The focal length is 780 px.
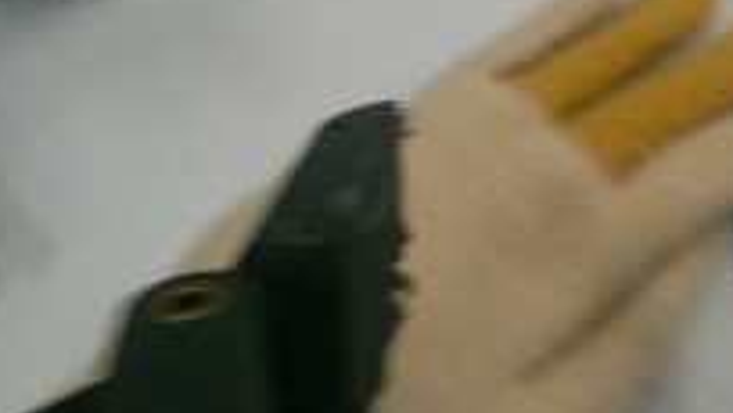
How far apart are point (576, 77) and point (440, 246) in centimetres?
5.3

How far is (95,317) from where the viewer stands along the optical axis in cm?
19.7

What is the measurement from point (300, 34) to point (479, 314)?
10.8 cm

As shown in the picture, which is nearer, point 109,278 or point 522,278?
point 522,278

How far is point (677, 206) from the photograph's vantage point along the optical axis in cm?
15.1

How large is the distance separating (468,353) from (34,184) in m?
0.134

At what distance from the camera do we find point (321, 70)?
212 mm

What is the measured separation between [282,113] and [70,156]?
58 mm

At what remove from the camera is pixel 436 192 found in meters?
0.159

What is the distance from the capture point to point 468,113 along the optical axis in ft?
0.550

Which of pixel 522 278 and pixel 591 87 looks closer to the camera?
pixel 522 278

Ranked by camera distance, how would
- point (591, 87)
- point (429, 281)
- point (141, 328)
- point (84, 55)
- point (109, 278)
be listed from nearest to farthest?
point (141, 328) < point (429, 281) < point (591, 87) < point (109, 278) < point (84, 55)

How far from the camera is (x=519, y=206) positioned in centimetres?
15.4

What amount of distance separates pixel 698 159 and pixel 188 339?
0.121 meters

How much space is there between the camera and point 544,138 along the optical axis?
0.161 metres

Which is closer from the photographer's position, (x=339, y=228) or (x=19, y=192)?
(x=339, y=228)

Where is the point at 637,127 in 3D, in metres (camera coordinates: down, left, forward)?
(-0.017, -0.058, 0.159)

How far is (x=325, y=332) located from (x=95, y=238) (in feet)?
0.479

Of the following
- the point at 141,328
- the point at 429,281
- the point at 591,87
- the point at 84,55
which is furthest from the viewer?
the point at 84,55

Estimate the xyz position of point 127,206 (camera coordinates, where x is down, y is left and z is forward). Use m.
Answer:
(-0.001, 0.058, 0.209)

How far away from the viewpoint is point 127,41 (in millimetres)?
239

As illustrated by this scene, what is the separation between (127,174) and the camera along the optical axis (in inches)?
8.44

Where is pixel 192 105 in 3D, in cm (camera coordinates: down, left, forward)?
(-2.8, 4.6, 21.9)
